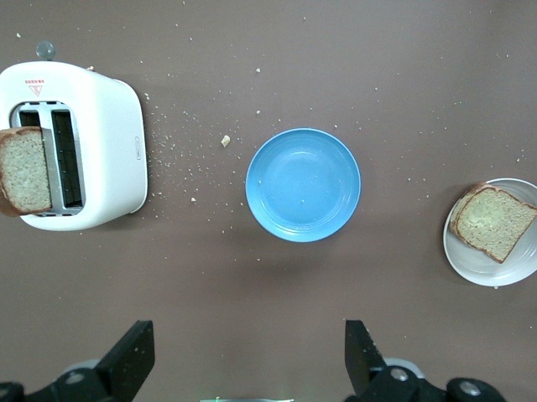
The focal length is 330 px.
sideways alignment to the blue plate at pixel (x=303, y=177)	right: 6.6 cm
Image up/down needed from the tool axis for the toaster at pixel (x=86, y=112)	up
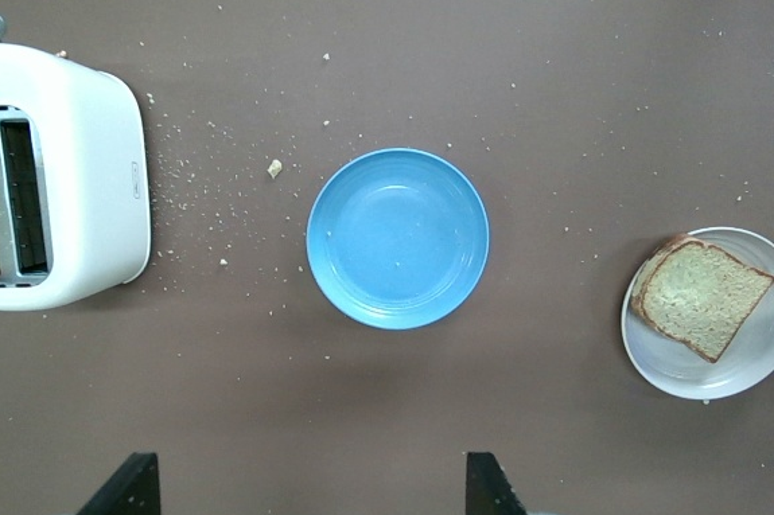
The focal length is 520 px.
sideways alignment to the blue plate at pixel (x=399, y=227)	right: 6.7 cm
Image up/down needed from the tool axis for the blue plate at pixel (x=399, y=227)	up
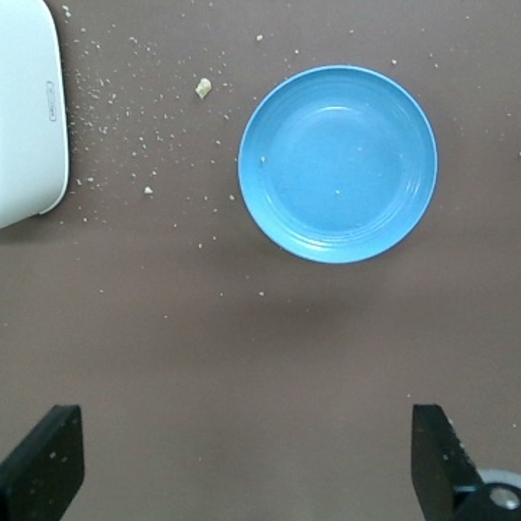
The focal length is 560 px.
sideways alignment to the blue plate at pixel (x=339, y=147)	right: 6.6 cm
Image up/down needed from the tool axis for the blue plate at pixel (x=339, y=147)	up
